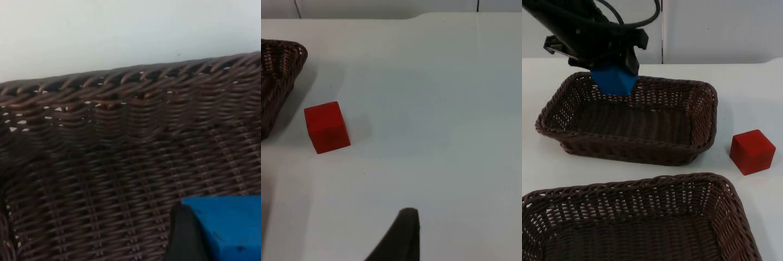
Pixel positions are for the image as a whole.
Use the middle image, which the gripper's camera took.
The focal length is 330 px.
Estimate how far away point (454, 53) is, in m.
0.64
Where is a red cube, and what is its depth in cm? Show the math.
Position in the image: (327, 126)
Edge pixels: (319, 105), (332, 150)
Apparent span = sqrt((332 - 319)^2 + (150 - 105)^2) = 47 px
True span ≈ 6.8 cm
Depth = focal length * true span / apparent span = 330 * 6.8 / 47 = 47.7 cm
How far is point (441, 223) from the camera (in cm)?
41.3
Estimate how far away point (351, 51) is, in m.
0.65
